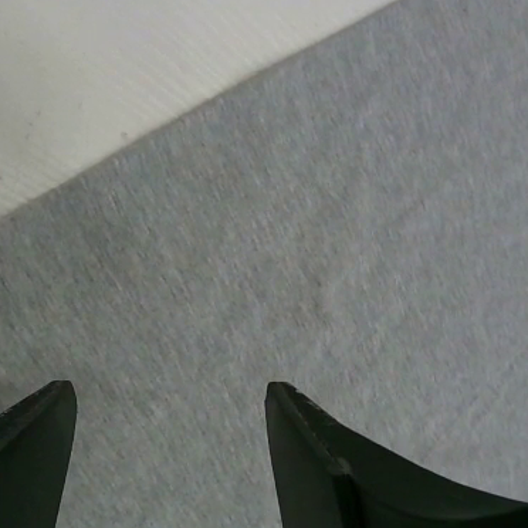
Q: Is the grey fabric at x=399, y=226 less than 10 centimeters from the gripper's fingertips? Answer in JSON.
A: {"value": false}
